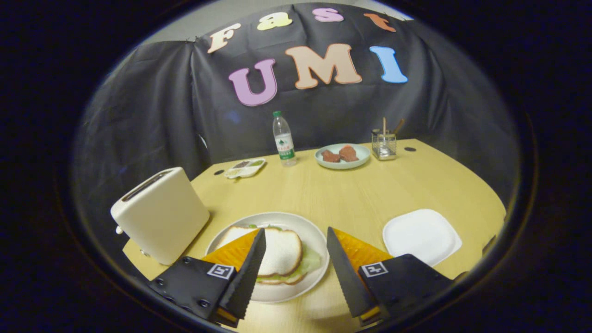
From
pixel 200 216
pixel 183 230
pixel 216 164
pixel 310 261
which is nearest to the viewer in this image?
pixel 310 261

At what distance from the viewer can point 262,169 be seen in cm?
62.7

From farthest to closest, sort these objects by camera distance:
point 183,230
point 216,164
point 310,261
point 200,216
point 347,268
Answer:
point 216,164 → point 200,216 → point 183,230 → point 310,261 → point 347,268

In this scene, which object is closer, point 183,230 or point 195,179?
point 183,230

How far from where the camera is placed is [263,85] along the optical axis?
75.9 centimetres

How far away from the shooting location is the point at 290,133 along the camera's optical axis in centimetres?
57.7

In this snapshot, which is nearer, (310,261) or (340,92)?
(310,261)

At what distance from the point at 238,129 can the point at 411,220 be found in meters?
1.031

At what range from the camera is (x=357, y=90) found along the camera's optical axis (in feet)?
2.283

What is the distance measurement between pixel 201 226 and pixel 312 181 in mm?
354

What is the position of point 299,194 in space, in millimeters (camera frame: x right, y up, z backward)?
(0, -69, -418)

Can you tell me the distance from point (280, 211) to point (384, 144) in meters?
0.450

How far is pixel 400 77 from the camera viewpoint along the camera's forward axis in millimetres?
566

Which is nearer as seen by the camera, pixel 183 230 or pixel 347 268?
pixel 347 268

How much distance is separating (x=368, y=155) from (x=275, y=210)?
1.266 ft

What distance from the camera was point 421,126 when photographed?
0.664 meters

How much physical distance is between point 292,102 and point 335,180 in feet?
2.045

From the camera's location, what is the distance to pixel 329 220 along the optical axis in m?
0.304

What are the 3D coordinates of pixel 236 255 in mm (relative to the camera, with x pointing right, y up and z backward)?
(-47, -70, -89)

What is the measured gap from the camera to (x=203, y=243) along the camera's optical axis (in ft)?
0.881

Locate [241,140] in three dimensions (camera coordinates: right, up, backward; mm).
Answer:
(-394, 245, -953)

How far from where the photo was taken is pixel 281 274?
0.568 feet

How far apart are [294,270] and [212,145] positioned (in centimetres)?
107.3
